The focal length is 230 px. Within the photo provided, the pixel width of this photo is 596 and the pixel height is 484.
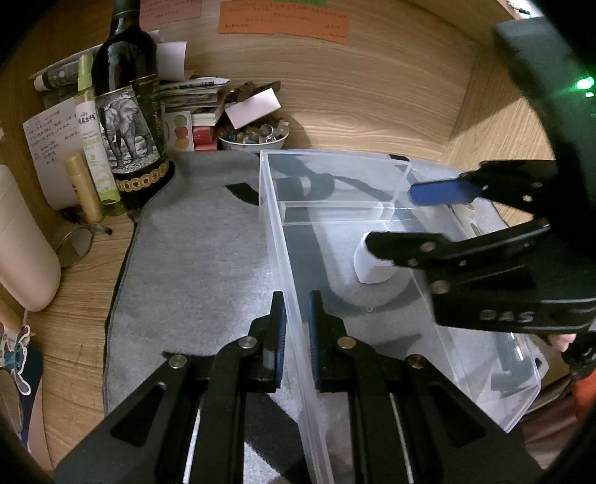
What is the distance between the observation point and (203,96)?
0.694 feet

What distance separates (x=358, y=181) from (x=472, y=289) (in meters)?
0.182

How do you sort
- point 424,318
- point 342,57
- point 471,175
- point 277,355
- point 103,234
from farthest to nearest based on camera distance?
point 342,57, point 103,234, point 424,318, point 471,175, point 277,355

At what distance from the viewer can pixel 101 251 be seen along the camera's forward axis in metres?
0.192

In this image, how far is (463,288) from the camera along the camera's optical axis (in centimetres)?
6.6

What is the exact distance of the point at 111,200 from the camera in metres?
0.217

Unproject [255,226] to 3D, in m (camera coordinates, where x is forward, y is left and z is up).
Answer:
(0.232, 0.043, 0.015)

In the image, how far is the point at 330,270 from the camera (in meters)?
0.206

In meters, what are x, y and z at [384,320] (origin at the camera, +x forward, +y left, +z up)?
(0.177, -0.073, -0.067)

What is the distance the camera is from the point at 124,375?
0.365 ft

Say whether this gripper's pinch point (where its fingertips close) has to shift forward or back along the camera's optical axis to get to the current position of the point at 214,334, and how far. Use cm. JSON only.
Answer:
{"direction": "forward", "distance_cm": 2.1}

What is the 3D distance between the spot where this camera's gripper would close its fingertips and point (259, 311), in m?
0.054

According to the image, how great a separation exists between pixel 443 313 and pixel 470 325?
0.013 m

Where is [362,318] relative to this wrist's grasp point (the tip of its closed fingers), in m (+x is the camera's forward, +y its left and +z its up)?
(0.046, -0.053, -0.029)

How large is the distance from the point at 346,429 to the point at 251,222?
207mm

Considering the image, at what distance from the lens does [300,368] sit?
9.1cm

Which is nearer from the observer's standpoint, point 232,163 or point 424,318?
point 424,318

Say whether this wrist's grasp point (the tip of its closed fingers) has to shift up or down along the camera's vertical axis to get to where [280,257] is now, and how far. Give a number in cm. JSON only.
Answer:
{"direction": "up", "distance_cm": 2.6}

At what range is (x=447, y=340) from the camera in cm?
16.5

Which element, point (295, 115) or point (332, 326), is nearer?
point (332, 326)

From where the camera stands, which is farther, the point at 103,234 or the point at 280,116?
the point at 280,116

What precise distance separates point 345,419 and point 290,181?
0.672 feet

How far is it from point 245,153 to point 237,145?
0.017 meters

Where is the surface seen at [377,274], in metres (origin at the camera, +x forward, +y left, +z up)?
(0.188, -0.069, -0.029)

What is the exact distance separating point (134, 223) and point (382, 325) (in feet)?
0.930

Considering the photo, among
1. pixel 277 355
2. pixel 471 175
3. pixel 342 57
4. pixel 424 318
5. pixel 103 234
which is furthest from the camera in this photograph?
pixel 342 57

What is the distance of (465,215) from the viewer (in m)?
0.270
